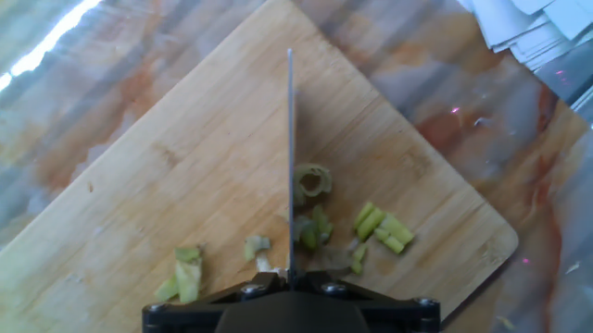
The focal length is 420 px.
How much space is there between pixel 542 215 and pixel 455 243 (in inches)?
2.82

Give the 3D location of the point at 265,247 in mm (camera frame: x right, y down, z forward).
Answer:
(-22, 56, 275)

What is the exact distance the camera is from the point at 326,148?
0.907ft

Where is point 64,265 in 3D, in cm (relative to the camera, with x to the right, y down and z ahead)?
(-15.2, 6.6, 27.3)

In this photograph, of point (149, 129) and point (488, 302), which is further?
point (488, 302)

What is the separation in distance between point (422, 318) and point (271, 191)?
0.17m

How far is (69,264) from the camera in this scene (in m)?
0.27

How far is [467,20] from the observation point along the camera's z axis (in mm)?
295

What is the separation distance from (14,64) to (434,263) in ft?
1.04

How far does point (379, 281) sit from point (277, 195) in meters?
0.09

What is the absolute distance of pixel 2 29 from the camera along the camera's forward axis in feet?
0.95

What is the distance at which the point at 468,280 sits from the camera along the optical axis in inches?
10.95

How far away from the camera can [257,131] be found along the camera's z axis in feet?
0.90

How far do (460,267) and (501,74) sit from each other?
0.451 ft

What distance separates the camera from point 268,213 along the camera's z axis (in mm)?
275

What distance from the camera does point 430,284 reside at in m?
0.28

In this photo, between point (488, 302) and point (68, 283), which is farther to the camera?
point (488, 302)

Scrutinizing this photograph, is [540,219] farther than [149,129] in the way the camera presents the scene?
Yes

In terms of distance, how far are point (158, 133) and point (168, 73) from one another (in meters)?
0.05

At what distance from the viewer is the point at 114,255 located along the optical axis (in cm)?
27.4

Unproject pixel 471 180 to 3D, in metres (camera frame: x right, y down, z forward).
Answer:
(0.121, 0.013, 0.295)
